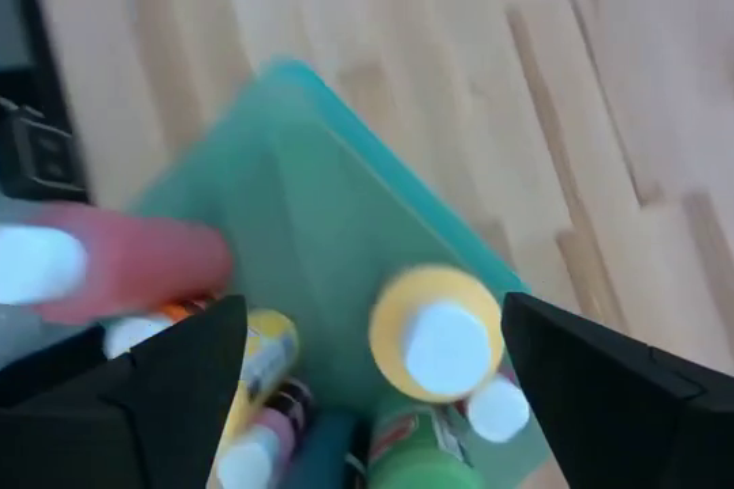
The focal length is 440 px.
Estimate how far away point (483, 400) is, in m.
0.199
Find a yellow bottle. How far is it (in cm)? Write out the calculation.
Location: (435, 334)
Edge pixels: (437, 265), (437, 402)
Apparent size = 402 - 265 = 137 px
Real size ~ 5.0 cm
Distance from the camera = focal length * real size / apparent size = 440 * 5.0 / 137 = 16.1 cm
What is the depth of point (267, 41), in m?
0.313
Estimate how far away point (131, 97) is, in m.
0.323
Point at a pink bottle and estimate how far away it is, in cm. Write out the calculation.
Location: (91, 262)
Edge pixels: (89, 320), (108, 211)
Apparent size = sqrt((108 - 89)**2 + (320 - 211)**2) = 111 px
Real size ~ 4.6 cm
Distance from the camera = focal length * real size / apparent size = 440 * 4.6 / 111 = 18.2 cm
